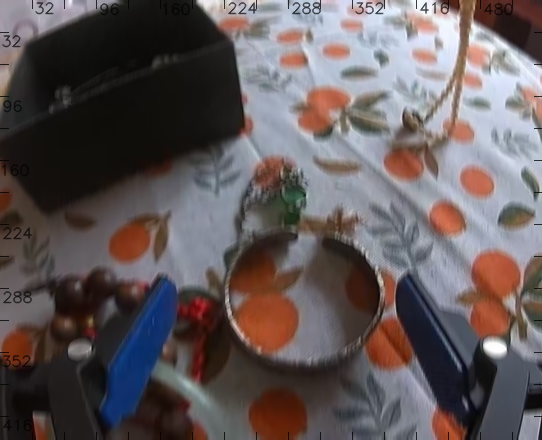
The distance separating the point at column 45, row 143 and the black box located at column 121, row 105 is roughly 4.1 cm.
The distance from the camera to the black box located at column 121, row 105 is 13.8 cm.
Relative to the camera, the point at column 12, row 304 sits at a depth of 13.5 cm.
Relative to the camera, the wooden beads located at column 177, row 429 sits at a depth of 9.8 cm.
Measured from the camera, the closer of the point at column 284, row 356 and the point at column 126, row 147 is the point at column 284, row 356.
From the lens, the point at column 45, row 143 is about 13.2 cm away.
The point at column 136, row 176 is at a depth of 17.5 cm.
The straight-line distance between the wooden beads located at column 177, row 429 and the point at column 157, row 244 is 8.3 cm.
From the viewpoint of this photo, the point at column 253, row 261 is 14.5 cm away.
